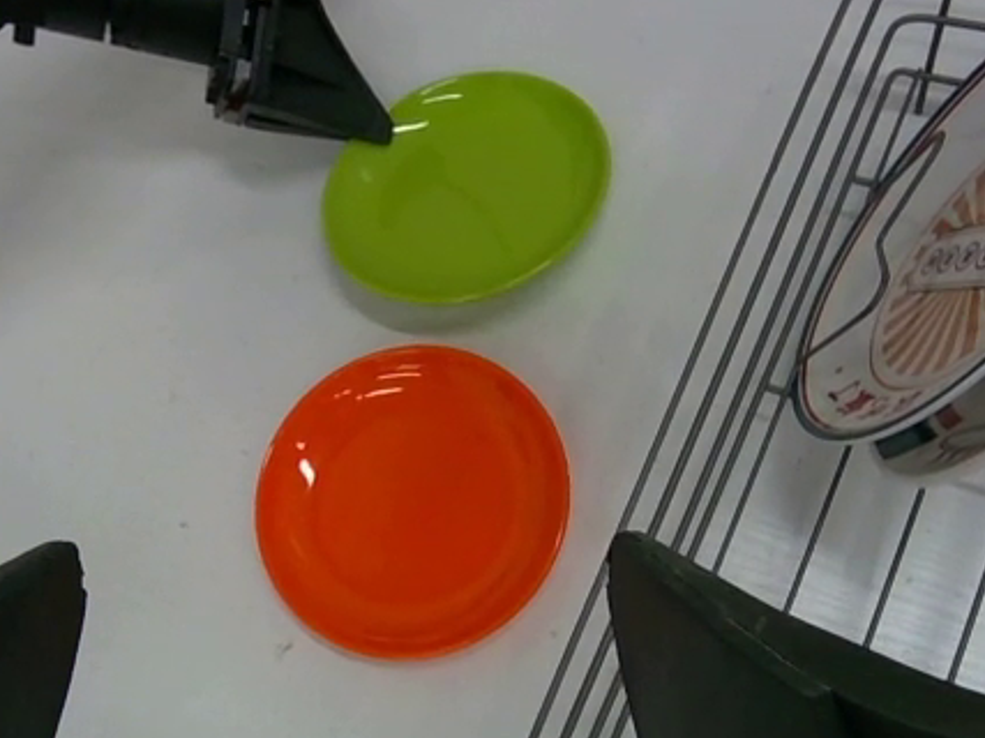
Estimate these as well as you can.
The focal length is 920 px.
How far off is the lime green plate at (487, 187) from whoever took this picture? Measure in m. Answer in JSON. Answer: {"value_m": 0.48}
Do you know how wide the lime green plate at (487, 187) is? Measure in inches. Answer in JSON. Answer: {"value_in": 6}
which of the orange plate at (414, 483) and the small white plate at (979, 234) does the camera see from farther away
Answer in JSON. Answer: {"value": "orange plate"}
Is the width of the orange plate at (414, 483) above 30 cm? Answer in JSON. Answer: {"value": false}
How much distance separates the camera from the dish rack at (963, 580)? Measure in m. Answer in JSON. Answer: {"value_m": 0.36}
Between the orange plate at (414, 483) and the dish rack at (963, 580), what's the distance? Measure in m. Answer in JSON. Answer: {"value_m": 0.23}
